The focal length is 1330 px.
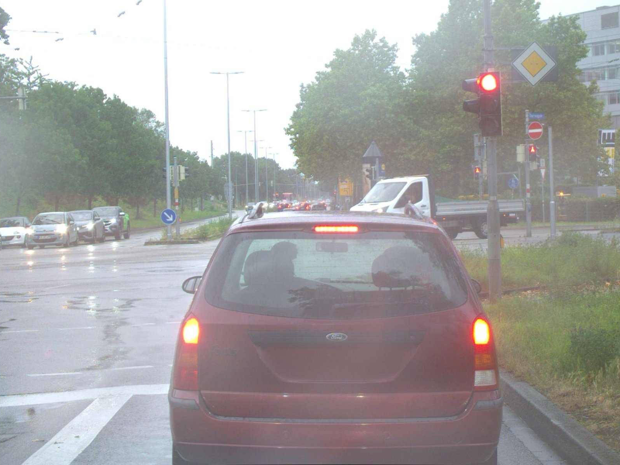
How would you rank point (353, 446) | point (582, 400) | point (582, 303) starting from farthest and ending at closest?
point (582, 303) → point (582, 400) → point (353, 446)

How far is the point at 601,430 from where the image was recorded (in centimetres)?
824

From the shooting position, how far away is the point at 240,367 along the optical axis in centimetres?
609

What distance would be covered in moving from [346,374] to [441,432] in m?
0.51

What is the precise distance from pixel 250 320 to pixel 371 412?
0.71 metres

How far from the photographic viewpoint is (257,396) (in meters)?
6.08

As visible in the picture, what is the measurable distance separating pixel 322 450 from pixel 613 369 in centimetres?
418

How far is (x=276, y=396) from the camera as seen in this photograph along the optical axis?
239 inches

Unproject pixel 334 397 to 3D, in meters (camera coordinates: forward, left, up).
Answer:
(6.08, -0.11, -0.75)

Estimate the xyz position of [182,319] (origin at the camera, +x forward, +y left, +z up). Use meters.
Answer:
(6.14, 0.59, -0.40)

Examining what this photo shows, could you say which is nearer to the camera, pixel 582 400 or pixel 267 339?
pixel 267 339

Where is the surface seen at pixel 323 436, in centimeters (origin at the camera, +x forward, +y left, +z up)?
(602, -6, -92)

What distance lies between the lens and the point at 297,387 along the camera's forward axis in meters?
6.08

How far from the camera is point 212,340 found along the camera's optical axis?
674 centimetres

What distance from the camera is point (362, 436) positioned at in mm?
6038

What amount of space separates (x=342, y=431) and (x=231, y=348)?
0.63 m

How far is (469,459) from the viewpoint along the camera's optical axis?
5.99 metres

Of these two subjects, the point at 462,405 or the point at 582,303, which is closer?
the point at 462,405

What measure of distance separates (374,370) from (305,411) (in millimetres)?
370

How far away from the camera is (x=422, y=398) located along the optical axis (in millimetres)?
6075

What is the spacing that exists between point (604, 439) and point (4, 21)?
208 ft

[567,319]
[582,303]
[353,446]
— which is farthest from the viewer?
[582,303]

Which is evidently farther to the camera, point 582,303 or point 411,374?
point 582,303
